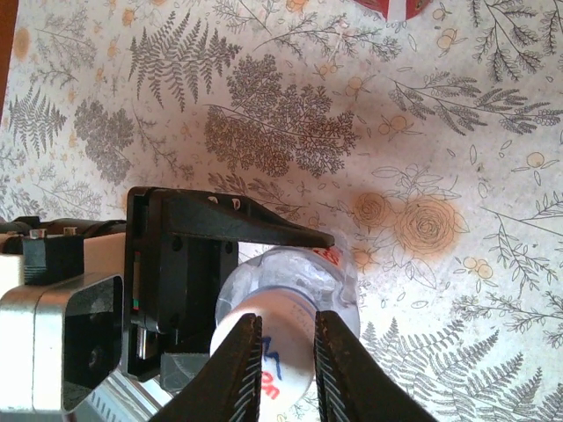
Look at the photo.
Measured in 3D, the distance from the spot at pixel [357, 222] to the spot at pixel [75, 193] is 384 mm.
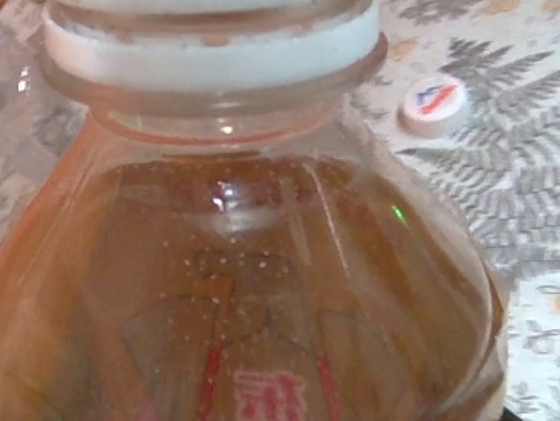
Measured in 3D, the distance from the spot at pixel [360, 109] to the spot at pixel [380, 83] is 21 mm.
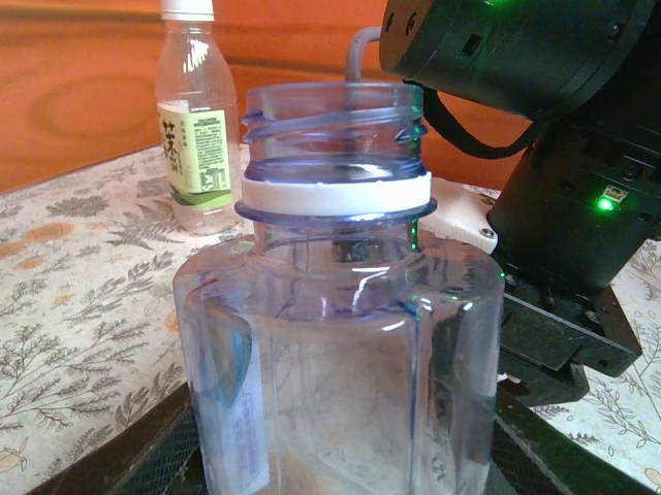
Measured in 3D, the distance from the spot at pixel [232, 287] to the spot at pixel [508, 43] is 96 mm.
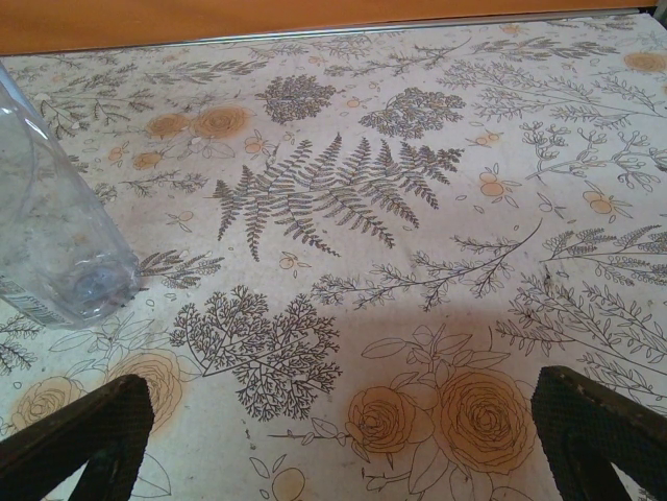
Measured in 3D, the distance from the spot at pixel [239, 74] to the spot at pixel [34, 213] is 230 mm.
